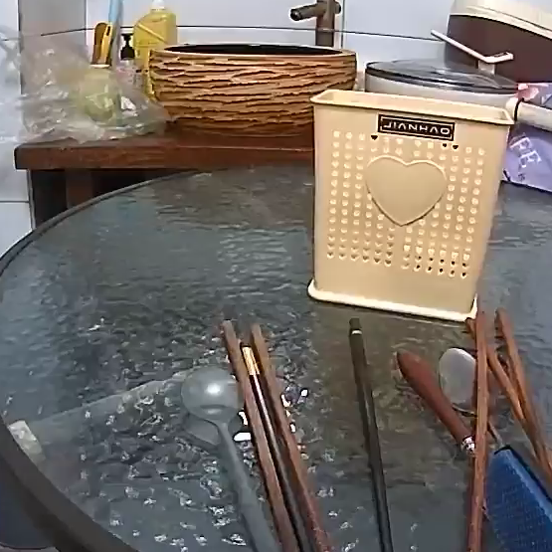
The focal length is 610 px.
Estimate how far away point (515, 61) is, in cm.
107.9
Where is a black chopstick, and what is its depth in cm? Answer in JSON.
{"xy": [374, 463], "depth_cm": 30.3}
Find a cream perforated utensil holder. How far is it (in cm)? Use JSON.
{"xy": [404, 215], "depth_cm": 42.8}
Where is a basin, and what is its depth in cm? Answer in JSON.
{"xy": [255, 86], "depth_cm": 95.4}
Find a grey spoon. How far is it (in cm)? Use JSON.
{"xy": [235, 454], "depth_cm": 31.4}
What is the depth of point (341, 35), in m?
1.31
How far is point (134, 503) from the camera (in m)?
0.28
